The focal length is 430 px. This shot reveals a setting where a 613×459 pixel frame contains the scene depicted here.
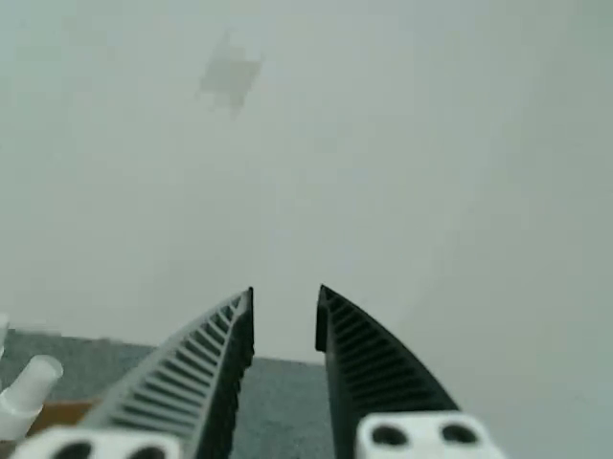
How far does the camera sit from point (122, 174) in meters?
0.469

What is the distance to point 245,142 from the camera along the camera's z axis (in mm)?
490

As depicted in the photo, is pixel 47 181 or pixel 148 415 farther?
pixel 47 181

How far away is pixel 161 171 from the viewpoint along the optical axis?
0.478m

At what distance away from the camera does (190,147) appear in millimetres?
476

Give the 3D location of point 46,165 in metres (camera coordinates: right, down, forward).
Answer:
(-0.253, -0.062, 0.439)

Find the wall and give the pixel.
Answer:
(403, 152)

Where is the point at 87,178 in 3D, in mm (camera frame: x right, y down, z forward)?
(-222, -52, 460)

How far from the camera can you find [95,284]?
1.615 ft

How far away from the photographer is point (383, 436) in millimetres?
73

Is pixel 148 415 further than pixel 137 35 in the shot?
No

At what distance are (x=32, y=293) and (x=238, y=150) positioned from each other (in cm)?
27.0

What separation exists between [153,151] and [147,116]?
37 millimetres

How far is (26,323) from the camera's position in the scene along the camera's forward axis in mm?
473

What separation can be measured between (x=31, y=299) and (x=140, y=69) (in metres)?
0.271

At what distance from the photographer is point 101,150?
17.81 inches

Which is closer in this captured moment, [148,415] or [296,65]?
[148,415]

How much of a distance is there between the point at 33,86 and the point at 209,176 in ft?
0.605
